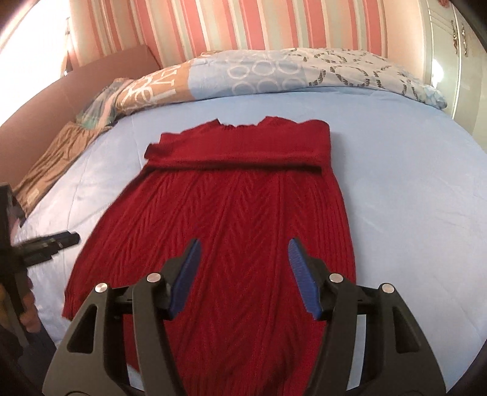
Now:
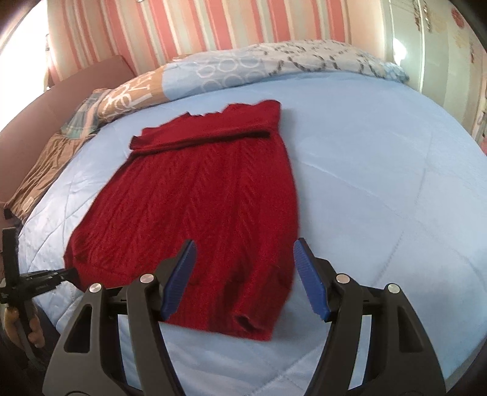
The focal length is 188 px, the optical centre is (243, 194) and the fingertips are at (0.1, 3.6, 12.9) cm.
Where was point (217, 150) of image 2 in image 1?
[254, 182]
